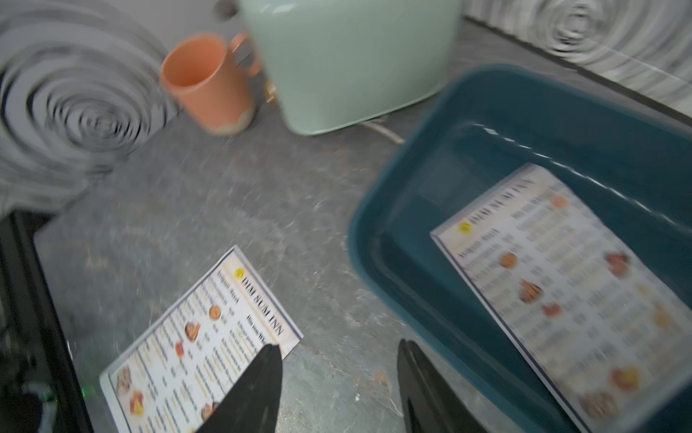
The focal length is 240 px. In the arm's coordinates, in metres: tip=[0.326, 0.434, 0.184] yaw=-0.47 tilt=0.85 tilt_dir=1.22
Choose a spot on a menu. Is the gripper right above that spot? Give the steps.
Menu: at (594, 320)
Spot straight below the gripper: (362, 333)
Error right in the picture ≈ 0.211 m
Error up in the picture ≈ 0.014 m
Picture right, in the arm's axes = (cos(yaw), sin(yaw)) = (cos(-0.47), sin(-0.47)) = (0.892, -0.453)
Picture up, in the arm's axes = (-sin(yaw), cos(yaw)) = (0.453, 0.892)
Move = error right · picture right + error up · picture up = 0.211 · (0.892, -0.453) + 0.014 · (0.453, 0.892) = (0.195, -0.083) m
Target = tip + move = (0.326, 0.434) + (0.195, -0.083) = (0.521, 0.351) m
Distance to move = √(0.195² + (-0.083)²) = 0.212 m
Lined up (within 0.02 m)? 0.212 ≥ 0.02, so no
